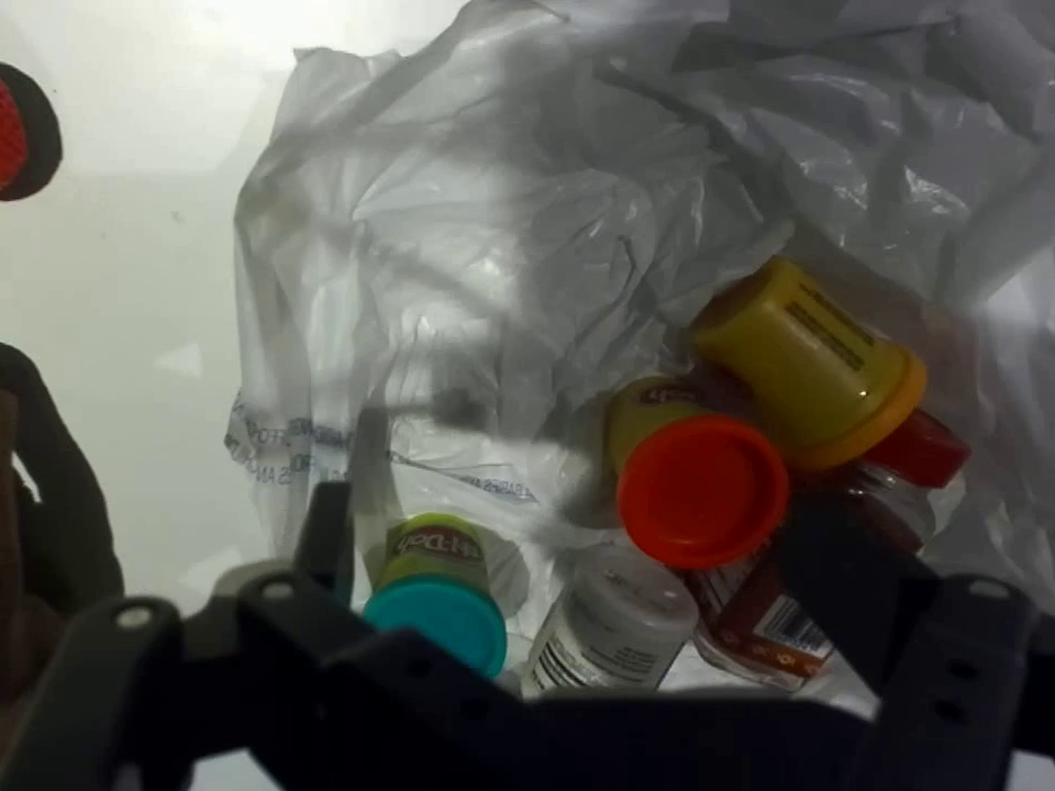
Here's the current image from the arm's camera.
Would a hand coming straight in from the left edge of the frame pass the round teal lid @ (429,605)'s horizontal position before reaching the red lid @ (702,487)'s? -> yes
Which half of the photo would you search to find the red lid @ (702,487), right or left? -> right
